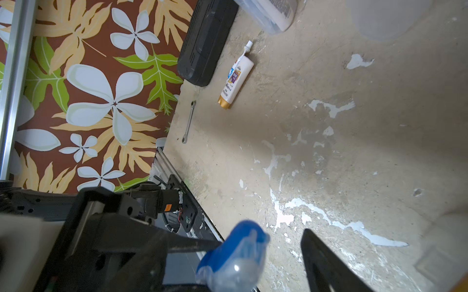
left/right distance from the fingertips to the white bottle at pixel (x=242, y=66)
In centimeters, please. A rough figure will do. Right by 2 cm.
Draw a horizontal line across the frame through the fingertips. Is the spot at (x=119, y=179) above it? Yes.
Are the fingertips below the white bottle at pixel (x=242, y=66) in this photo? Yes.
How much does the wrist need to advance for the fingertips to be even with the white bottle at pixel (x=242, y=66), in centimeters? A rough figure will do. Approx. 34 cm.
